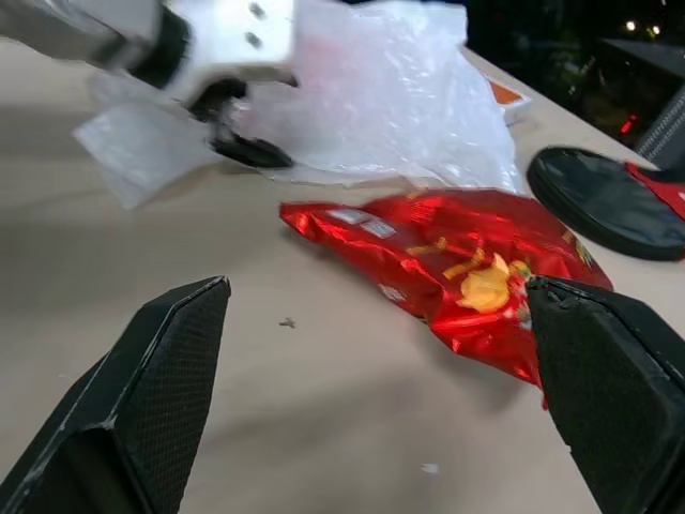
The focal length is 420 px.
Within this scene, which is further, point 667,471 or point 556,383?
point 556,383

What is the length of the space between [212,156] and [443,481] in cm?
27.2

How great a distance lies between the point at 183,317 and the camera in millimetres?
76

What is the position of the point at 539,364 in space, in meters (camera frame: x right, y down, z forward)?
(0.045, 0.024, 0.094)

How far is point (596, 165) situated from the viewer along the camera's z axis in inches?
18.34

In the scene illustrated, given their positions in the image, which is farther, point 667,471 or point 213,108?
point 213,108

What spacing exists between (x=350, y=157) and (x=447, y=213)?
119 mm

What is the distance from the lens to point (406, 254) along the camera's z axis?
231 mm

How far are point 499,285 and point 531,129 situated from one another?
1.314 feet

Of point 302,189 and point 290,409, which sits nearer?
point 290,409

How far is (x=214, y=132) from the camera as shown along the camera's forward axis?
30.4 cm

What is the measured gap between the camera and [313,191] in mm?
330

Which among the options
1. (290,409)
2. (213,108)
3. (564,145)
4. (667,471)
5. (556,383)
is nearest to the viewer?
(667,471)

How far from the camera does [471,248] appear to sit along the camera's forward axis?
0.248 metres

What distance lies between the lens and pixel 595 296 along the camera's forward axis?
78 millimetres

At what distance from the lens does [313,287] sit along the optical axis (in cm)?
25.9

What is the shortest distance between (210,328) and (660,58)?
1.118 metres

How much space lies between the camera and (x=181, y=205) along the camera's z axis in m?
0.285

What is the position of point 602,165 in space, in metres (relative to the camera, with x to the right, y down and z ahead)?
(0.297, -0.102, 0.469)

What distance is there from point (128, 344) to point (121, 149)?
0.282m

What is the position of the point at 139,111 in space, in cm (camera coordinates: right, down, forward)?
(-15.3, -11.2, 32.6)

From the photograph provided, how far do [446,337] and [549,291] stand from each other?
0.406 feet

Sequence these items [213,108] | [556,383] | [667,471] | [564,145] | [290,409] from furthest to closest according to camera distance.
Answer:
[564,145] > [213,108] > [290,409] > [556,383] > [667,471]
